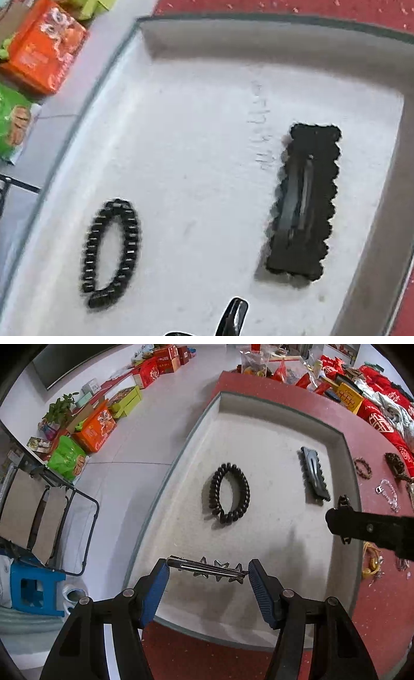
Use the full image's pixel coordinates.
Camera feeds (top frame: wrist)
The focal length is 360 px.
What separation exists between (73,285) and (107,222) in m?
0.048

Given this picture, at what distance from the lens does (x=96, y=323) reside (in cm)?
19.1

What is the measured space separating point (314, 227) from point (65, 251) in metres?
0.161

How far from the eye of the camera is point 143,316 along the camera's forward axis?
0.181 m

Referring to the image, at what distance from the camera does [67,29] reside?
133.8cm

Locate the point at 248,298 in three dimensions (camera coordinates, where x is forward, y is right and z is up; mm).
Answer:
(162, 20, -61)

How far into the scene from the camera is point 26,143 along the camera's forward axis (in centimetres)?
131.7

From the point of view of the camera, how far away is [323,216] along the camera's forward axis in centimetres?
15.9

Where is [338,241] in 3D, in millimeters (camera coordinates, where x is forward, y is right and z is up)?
(158, 61, -32)

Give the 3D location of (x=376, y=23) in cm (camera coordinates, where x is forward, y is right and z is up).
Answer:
(20.8, 10.8, 10.2)

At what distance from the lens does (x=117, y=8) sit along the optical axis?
1452mm

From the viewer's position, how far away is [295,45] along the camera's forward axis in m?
0.213

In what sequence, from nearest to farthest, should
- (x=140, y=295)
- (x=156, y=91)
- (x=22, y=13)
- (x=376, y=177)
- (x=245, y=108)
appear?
(x=376, y=177), (x=140, y=295), (x=245, y=108), (x=156, y=91), (x=22, y=13)

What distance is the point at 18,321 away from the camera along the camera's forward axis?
206mm

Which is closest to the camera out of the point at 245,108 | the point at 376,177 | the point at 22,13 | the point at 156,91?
the point at 376,177

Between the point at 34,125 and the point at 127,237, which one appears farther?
the point at 34,125

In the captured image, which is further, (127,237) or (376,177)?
(127,237)

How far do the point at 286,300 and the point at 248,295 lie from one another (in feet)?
0.062

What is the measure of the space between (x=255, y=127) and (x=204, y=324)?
0.360ft

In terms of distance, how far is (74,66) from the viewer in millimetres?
1387

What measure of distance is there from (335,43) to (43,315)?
25.4 centimetres

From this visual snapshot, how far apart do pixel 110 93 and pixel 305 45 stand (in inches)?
5.16

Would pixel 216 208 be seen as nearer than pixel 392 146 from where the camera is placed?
No
